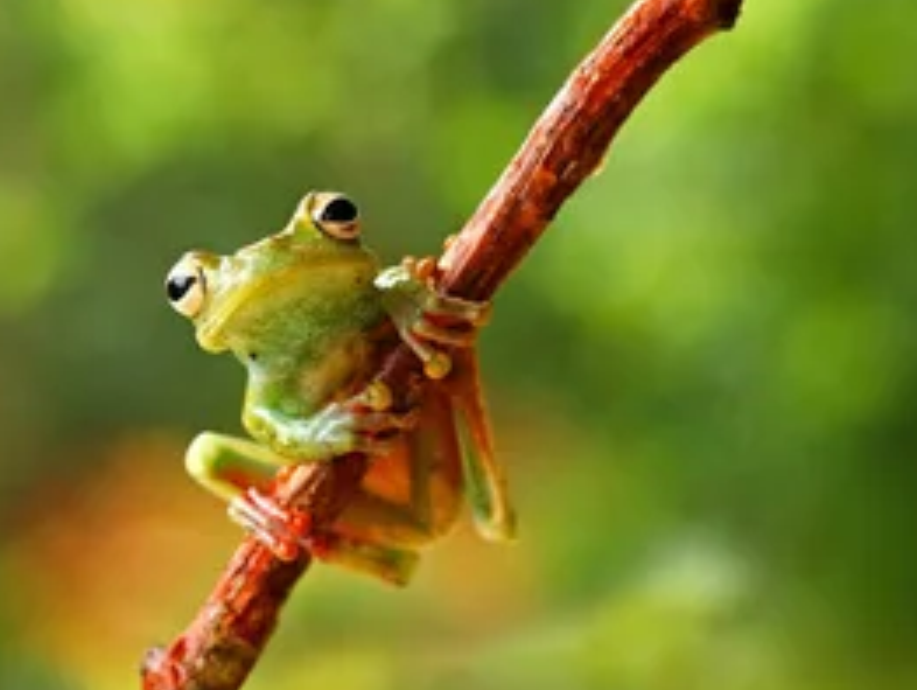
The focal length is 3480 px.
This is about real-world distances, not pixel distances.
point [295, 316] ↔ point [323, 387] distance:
0.4 in.
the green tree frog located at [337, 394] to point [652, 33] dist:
2.5 in.
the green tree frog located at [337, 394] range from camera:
14.8 in.
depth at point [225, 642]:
13.6 in.
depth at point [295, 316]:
15.1 in.
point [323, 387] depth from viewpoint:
14.8 in.
